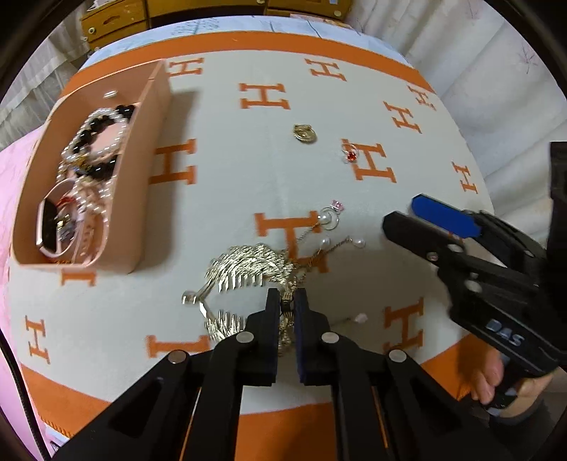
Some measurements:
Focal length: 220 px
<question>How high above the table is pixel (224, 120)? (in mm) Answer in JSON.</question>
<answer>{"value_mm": 0}</answer>
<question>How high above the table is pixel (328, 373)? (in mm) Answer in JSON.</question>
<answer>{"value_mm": 69}</answer>
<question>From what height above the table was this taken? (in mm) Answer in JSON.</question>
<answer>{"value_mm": 142}</answer>
